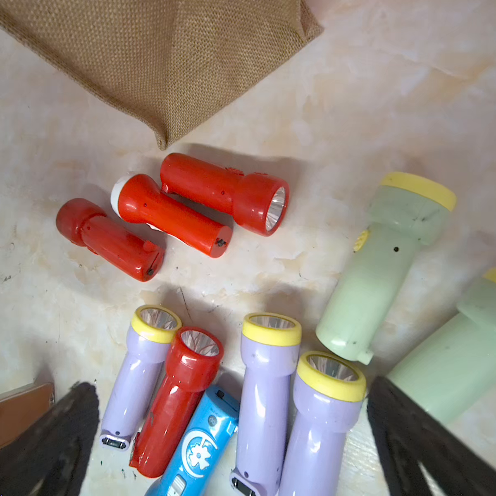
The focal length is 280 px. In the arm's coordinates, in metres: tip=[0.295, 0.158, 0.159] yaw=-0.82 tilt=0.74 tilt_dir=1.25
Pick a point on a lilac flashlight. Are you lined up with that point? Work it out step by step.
Lilac flashlight: at (271, 331)
Where the gripper would land if lowered vertically: (298, 340)
Error right in the picture ≈ -0.016 m
Error up in the picture ≈ 0.006 m
Picture right, in the arm's axes = (cos(yaw), sin(yaw)) = (cos(-0.82), sin(-0.82)) = (0.682, -0.731)
Picture up, in the arm's axes = (-sin(yaw), cos(yaw)) = (0.731, 0.682)
Move = error right × picture right + error up × picture up = -0.016 × (0.682, -0.731) + 0.006 × (0.731, 0.682) = (-0.007, 0.016) m
Target = tip + move = (0.295, 0.158) + (-0.007, 0.016) = (0.288, 0.174) m
Length of the move = √((-0.007)² + 0.016²) = 0.017 m
Lined up (within 0.02 m)? 0.017 < 0.02, so yes
